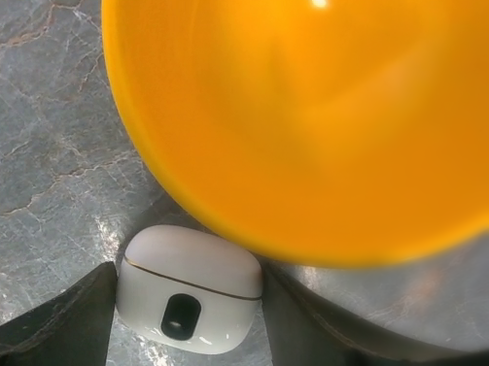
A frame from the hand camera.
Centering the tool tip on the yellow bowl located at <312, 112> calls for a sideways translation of 42 mm to the right.
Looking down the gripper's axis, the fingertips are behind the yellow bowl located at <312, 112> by 29 mm.
